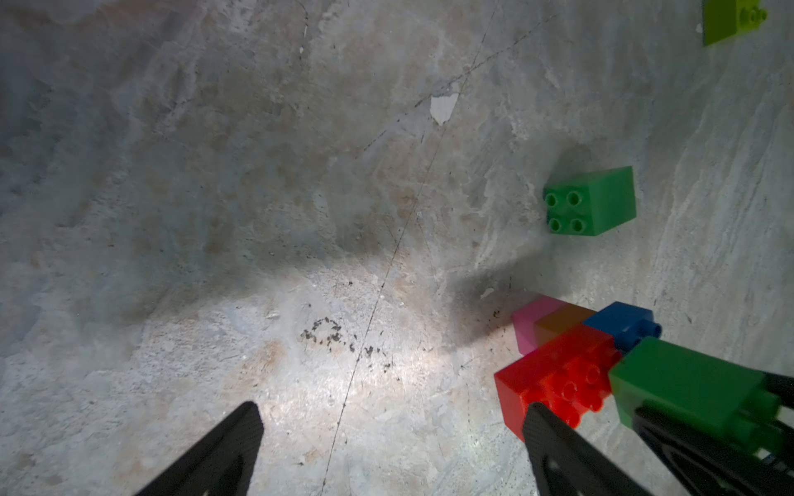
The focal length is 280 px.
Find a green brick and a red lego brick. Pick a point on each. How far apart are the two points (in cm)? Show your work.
Green brick: pixel (591, 202), depth ≈ 16.8 cm
Red lego brick: pixel (560, 377), depth ≈ 13.7 cm
Gap across the image ≈ 9.4 cm
Depth gap = 16.8 − 13.7 = 3.1 cm
Total distance = √(gap across the image² + depth gap²) = √(9.4² + 3.1²) = 9.9 cm
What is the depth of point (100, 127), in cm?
11.6
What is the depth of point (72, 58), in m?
0.11
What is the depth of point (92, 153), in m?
0.12
